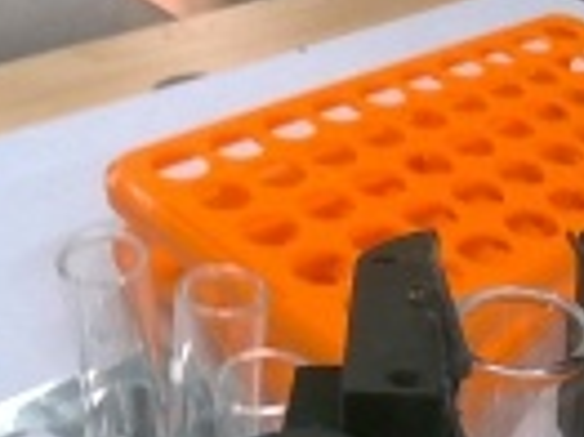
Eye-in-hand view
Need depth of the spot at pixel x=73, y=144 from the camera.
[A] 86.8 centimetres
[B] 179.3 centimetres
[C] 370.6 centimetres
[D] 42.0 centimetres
[D]
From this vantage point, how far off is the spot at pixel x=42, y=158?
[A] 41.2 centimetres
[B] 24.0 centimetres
[A]
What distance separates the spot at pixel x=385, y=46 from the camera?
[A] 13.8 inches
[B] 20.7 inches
[B]
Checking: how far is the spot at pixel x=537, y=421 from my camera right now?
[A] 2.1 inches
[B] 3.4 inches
[B]
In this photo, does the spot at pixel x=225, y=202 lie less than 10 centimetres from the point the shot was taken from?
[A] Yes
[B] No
[B]
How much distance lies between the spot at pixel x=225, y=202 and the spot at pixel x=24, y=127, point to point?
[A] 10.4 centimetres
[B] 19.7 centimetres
[B]
